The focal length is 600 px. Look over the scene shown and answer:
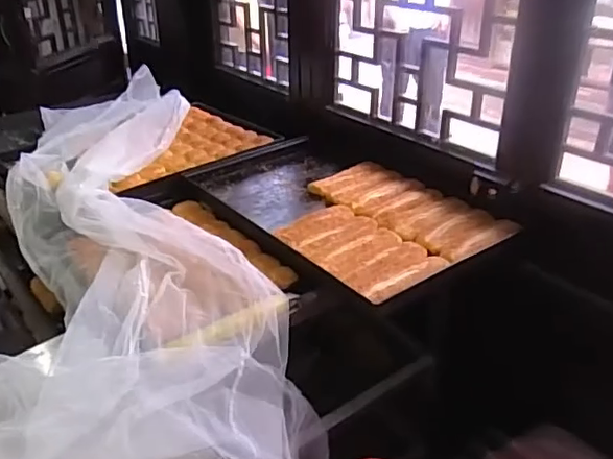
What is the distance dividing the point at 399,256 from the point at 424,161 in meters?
0.35

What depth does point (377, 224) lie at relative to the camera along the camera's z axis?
1.14m

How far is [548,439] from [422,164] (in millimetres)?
620

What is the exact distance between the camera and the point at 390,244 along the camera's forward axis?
3.519 ft

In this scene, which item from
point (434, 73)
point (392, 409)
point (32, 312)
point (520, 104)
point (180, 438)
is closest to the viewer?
point (180, 438)

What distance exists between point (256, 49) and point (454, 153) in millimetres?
743

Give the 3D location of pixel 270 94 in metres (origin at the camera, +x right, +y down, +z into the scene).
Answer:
(-0.104, -0.397, 1.747)

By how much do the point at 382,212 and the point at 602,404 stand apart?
559 mm

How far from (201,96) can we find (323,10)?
2.034 feet

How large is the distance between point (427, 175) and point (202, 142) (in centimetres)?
58.8

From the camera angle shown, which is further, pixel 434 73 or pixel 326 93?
pixel 326 93

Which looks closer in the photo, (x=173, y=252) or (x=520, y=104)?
(x=173, y=252)

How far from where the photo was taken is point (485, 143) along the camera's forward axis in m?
1.20

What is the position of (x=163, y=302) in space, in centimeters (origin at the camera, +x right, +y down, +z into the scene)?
(-22.5, 11.4, 92.8)

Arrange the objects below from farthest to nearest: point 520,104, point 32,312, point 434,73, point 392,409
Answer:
point 32,312, point 392,409, point 434,73, point 520,104

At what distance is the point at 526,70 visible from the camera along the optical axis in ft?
3.58

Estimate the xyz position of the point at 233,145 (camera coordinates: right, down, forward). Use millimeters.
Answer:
(-186, -214, 1511)

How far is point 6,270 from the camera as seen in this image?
5.970ft

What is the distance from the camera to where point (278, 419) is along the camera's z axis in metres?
0.92

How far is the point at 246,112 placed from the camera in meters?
1.83

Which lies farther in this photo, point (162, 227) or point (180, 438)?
point (162, 227)

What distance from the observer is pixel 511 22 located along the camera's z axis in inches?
43.44

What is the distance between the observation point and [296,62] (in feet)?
5.08
